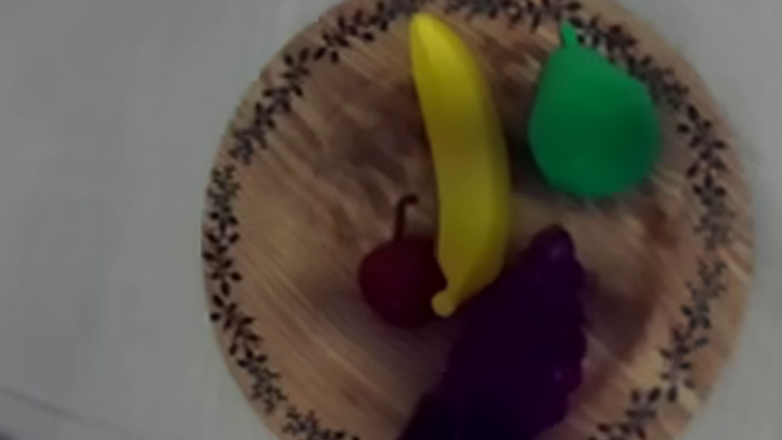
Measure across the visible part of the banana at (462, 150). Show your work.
Actual size ≈ 12.7 cm
Opposite edges: (452, 32), (475, 291)
Apparent size = √((475 - 452)² + (291 - 32)²) = 260 px
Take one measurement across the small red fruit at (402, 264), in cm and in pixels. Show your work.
Actual size ≈ 3.9 cm
Opposite edges: (359, 282), (433, 252)
Apparent size = √((433 - 359)² + (282 - 252)²) = 80 px
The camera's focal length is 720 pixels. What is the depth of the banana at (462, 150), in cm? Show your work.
Distance = focal length × actual size / apparent size = 720 × 12.7 / 260 = 35.2 cm
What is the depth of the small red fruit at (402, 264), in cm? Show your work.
Distance = focal length × actual size / apparent size = 720 × 3.9 / 80 = 35.1 cm
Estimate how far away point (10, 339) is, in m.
0.426
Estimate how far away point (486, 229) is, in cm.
34.0
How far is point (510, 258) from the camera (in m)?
0.378
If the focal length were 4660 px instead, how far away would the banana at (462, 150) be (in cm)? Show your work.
Distance = focal length × actual size / apparent size = 4660 × 12.7 / 260 = 227.6 cm
